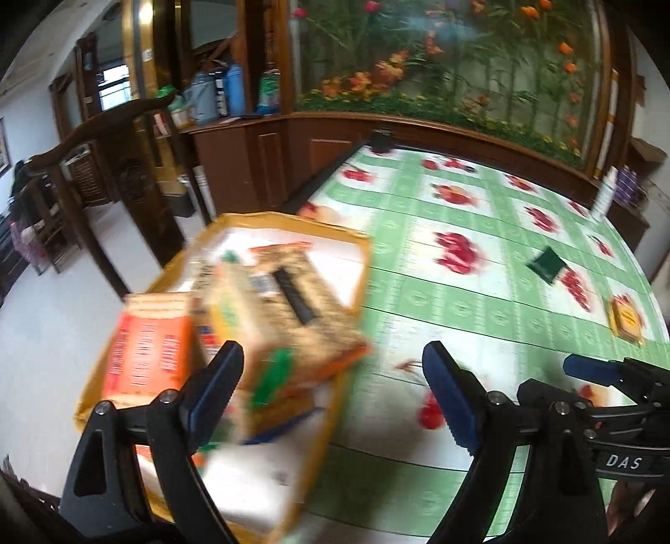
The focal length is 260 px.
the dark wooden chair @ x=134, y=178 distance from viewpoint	42 centimeters
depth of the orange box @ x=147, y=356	12 centimeters
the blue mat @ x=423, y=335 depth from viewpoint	can't see any blue mat
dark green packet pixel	x=547, y=264
